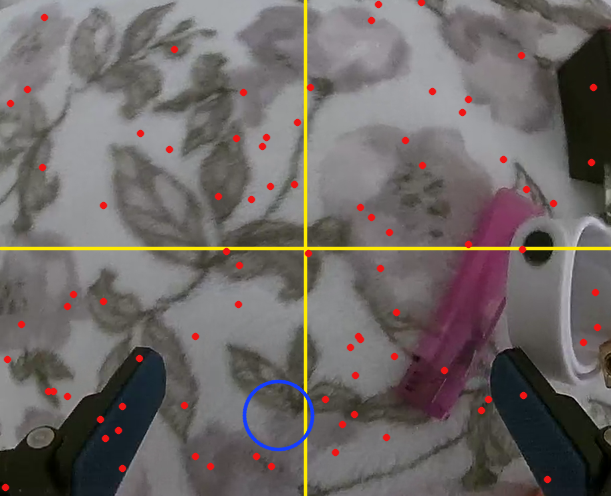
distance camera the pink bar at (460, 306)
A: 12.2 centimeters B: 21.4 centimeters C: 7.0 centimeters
A: 12.2 centimeters

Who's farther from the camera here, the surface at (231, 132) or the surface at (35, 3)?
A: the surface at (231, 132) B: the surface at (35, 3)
B: the surface at (35, 3)

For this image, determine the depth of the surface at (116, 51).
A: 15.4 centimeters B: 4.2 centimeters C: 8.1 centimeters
A: 15.4 centimeters

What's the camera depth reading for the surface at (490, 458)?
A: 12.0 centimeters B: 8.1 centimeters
A: 12.0 centimeters

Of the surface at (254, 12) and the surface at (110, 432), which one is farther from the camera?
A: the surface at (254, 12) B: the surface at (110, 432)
A: the surface at (254, 12)

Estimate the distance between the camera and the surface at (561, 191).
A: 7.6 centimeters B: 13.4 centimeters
B: 13.4 centimeters

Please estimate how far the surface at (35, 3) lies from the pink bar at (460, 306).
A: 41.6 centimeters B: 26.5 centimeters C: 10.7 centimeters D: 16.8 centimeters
B: 26.5 centimeters

